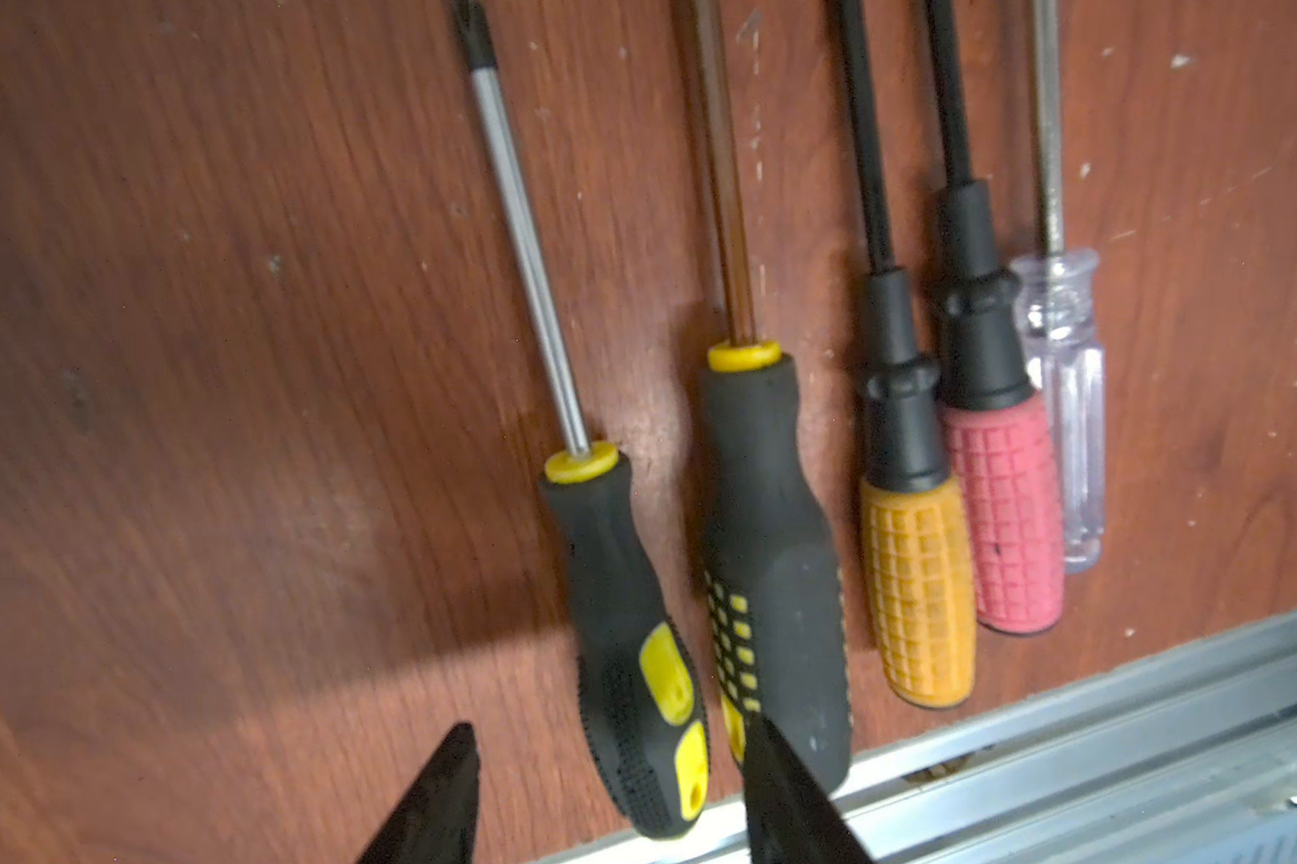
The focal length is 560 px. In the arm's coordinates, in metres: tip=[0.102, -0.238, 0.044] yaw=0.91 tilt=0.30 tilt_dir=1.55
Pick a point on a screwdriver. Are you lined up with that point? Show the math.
Screwdriver: pixel (641, 710)
Spot straight below the gripper: (602, 668)
Error right in the picture ≈ 0.007 m
Error up in the picture ≈ -0.009 m
Picture right, in the arm's axes = (cos(yaw), sin(yaw)) = (cos(0.91), sin(0.91)) = (0.614, 0.790)
Picture up, in the arm's axes = (-sin(yaw), cos(yaw)) = (-0.790, 0.614)
Move = error right × picture right + error up × picture up = 0.007 × (0.614, 0.790) + (-0.009) × (-0.790, 0.614) = (0.011, 0.000) m
Goal = tip + move = (0.102, -0.238) + (0.011, 0.000) = (0.113, -0.238) m
Length of the move = √(0.011² + 0.000²) = 0.011 m
Lined up (within 0.02 m)? 0.011 < 0.02, so yes
